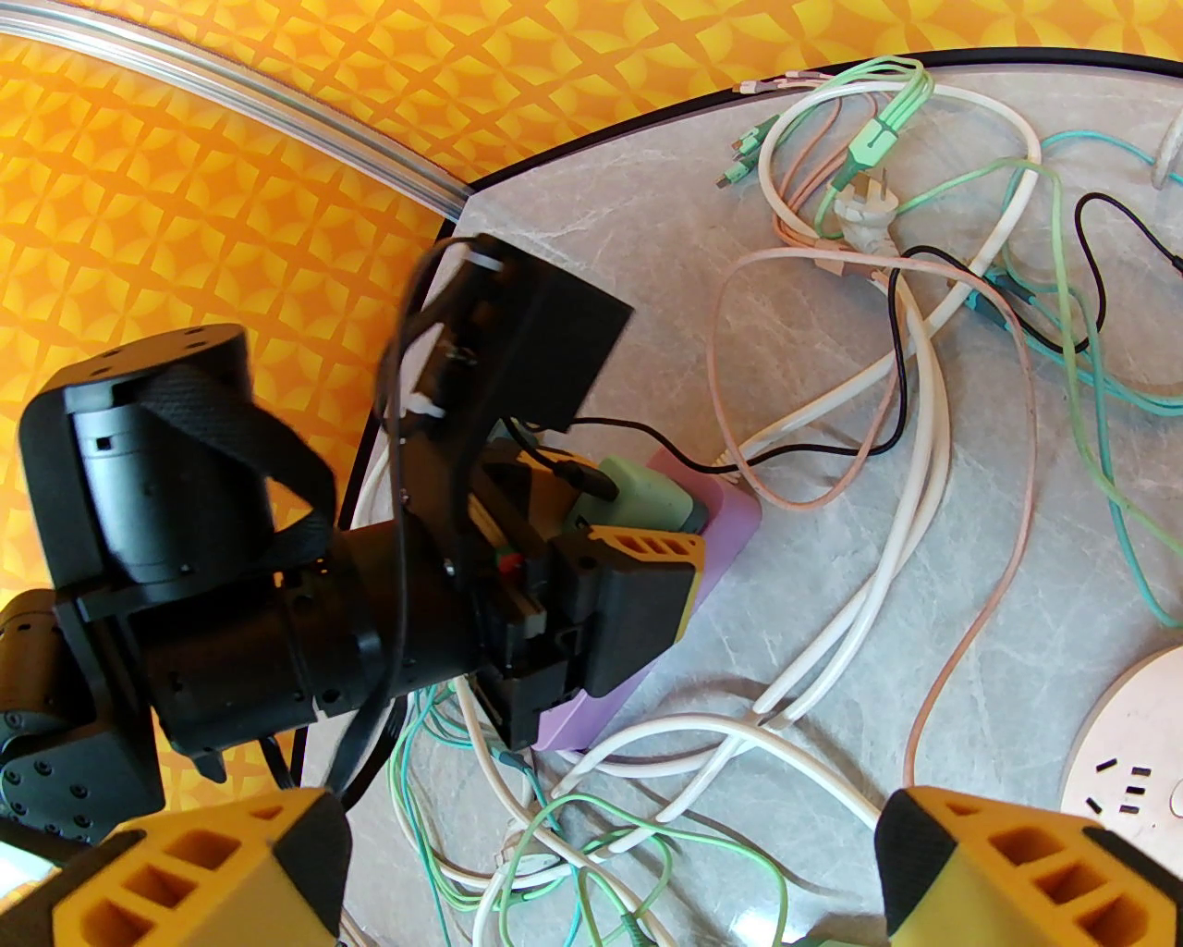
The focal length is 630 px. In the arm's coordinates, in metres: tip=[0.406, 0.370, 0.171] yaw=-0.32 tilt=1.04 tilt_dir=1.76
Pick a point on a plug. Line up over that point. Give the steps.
Plug: pixel (637, 500)
Going straight down, the gripper lands at: (878, 754)
Gap right in the image ≈ -0.061 m
Gap up in the image ≈ 0.100 m
Image right, in the arm's axes = (cos(yaw), sin(yaw)) = (cos(-0.32), sin(-0.32)) = (0.949, -0.315)
Image up, in the arm's axes = (-sin(yaw), cos(yaw)) = (0.315, 0.949)
Move = gap right * image right + gap up * image up = -0.061 * (0.949, -0.315) + 0.100 * (0.315, 0.949) = (-0.026, 0.114) m
Target = tip + move = (0.406, 0.370) + (-0.026, 0.114) = (0.380, 0.484) m
Length of the move = sqrt((-0.026)^2 + 0.114^2) = 0.117 m
Already lined up (within 0.02 m)? 0.117 >= 0.02, so no
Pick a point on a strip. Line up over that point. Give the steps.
Strip: pixel (730, 527)
Going straight down, the gripper lands at: (878, 754)
Gap right in the image ≈ -0.050 m
Gap up in the image ≈ 0.099 m
Image right, in the arm's axes = (cos(yaw), sin(yaw)) = (cos(-0.32), sin(-0.32)) = (0.949, -0.315)
Image up, in the arm's axes = (-sin(yaw), cos(yaw)) = (0.315, 0.949)
Move = gap right * image right + gap up * image up = -0.050 * (0.949, -0.315) + 0.099 * (0.315, 0.949) = (-0.016, 0.110) m
Target = tip + move = (0.406, 0.370) + (-0.016, 0.110) = (0.390, 0.480) m
Length of the move = sqrt((-0.016)^2 + 0.110^2) = 0.111 m
Already lined up (within 0.02 m)? 0.111 >= 0.02, so no
